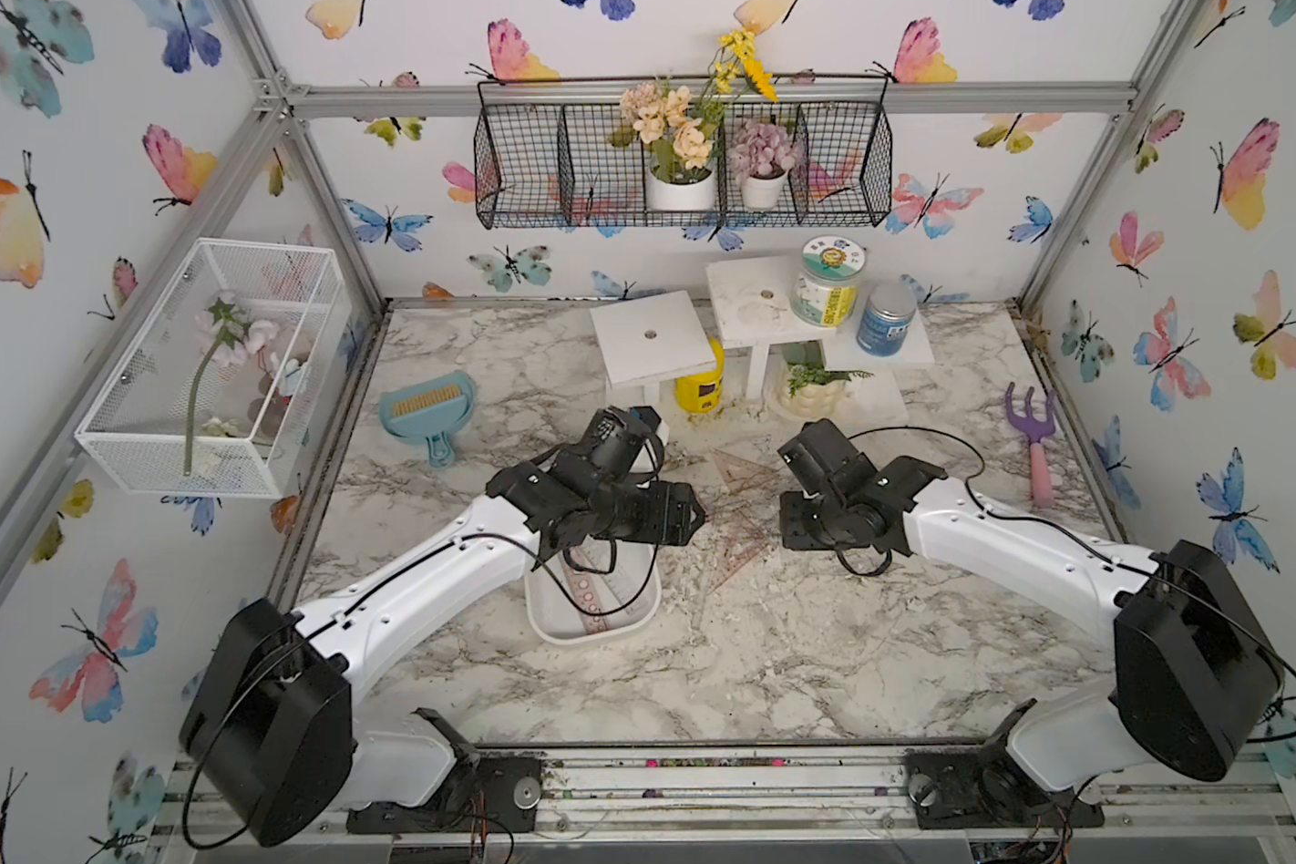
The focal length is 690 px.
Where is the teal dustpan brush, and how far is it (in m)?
(417, 414), 1.065 m
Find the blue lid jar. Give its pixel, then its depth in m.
(882, 326), 0.903 m
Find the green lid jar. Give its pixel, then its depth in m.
(826, 290), 0.840 m
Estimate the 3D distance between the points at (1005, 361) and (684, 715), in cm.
77.4
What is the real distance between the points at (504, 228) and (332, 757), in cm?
69.2
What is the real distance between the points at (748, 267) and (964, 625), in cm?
54.7
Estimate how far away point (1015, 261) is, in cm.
117.9
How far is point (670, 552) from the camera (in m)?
0.94
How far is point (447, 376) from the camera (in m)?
1.13
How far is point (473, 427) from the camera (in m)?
1.07
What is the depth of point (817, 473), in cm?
69.3
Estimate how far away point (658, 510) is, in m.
0.72
